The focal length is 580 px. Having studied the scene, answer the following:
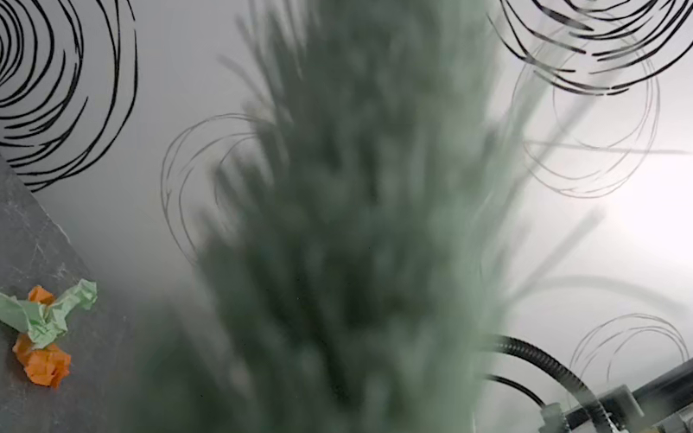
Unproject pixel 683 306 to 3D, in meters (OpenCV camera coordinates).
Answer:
(0.487, 0.124, 0.802)

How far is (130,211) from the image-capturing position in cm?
71.1

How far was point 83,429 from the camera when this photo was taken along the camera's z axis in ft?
1.629

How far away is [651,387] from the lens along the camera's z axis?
0.819 meters

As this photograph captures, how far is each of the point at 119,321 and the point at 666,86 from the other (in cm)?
71.4

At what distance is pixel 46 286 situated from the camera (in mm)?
568

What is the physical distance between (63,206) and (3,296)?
0.818 feet

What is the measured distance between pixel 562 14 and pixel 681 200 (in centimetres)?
28.7

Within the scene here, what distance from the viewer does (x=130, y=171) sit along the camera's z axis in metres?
0.702

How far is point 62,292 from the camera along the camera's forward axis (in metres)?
0.545

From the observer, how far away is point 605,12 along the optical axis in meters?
0.710

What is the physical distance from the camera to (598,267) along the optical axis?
0.775 meters

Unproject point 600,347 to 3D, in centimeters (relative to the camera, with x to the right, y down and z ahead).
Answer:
(37.1, 18.1, 80.7)

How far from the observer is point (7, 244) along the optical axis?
1.802ft

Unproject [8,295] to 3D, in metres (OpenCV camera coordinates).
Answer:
(-0.266, 0.061, 0.471)
